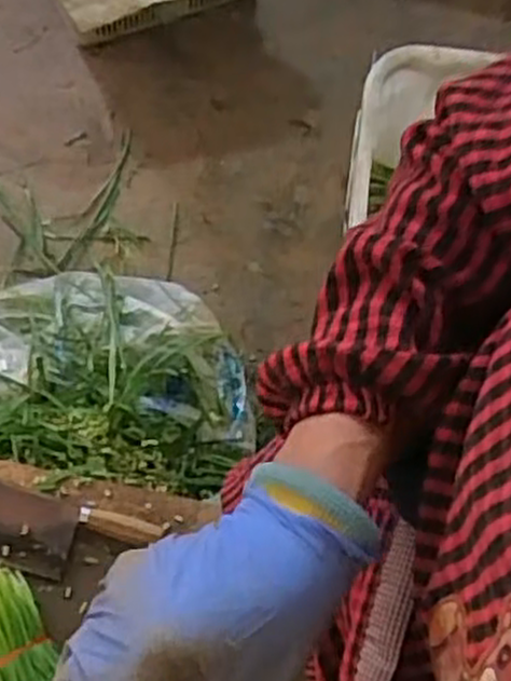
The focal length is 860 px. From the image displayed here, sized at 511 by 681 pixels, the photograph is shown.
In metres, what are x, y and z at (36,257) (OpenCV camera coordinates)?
(-0.390, -0.145, 1.518)

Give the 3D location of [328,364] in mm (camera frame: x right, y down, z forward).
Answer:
(31, 11, 368)

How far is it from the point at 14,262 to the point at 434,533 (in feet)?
4.174

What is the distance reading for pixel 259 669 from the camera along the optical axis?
0.302m

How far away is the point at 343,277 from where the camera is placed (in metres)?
0.407

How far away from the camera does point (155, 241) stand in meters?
1.521

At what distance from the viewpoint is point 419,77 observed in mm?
1202

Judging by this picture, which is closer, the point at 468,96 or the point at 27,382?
the point at 468,96

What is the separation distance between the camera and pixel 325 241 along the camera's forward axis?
1465 millimetres

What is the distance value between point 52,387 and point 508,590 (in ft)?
3.306

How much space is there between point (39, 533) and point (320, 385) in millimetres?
772

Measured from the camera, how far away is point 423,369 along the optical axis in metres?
0.357

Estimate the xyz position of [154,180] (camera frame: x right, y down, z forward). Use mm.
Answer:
(-181, -283, 1545)

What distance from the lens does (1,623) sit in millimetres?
936

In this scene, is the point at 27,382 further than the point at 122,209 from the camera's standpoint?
No

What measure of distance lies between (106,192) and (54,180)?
107mm

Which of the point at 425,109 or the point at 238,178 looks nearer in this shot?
the point at 425,109

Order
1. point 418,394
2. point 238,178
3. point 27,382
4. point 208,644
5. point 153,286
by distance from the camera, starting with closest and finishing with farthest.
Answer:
point 208,644 < point 418,394 < point 27,382 < point 153,286 < point 238,178

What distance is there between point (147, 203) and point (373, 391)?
1.233 metres

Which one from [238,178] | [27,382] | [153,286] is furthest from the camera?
[238,178]

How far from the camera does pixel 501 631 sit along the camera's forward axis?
28.6 centimetres

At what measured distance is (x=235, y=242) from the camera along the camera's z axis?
1.502 m

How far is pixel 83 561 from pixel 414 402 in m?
0.779
